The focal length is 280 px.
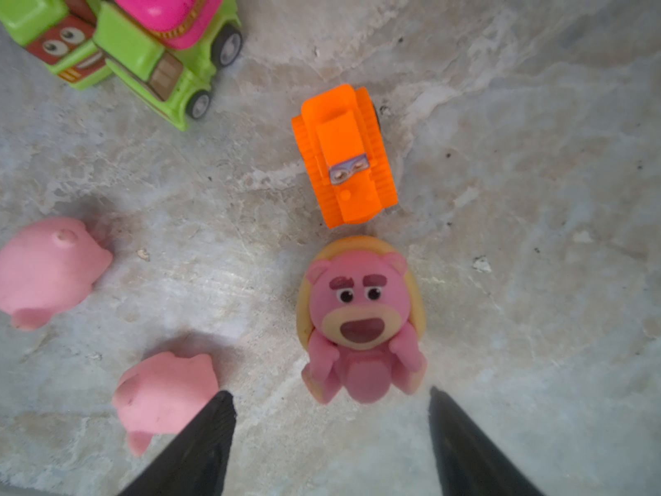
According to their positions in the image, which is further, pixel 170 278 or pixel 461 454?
pixel 170 278

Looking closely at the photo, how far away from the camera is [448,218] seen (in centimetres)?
11.9

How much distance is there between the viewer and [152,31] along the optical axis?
0.260 feet

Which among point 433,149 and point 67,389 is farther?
point 67,389

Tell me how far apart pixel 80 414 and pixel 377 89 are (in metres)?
0.214

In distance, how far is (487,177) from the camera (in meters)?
0.115

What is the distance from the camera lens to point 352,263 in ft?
0.312

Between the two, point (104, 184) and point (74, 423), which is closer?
point (104, 184)

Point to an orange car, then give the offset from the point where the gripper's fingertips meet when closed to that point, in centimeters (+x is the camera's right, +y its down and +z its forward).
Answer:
(345, 159), offset (0.5, -7.5, -1.2)

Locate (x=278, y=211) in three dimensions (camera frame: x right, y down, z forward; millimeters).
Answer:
(-23, -15, 121)

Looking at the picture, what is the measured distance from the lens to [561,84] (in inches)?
4.16

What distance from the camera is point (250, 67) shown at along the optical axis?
108mm

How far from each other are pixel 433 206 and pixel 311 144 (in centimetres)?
5.8

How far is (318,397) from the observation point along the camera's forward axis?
0.108 m

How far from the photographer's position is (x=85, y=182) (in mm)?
121

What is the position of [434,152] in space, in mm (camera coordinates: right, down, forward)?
(42, -36, 113)

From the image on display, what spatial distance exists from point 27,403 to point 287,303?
156mm

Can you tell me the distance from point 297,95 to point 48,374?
18.2cm
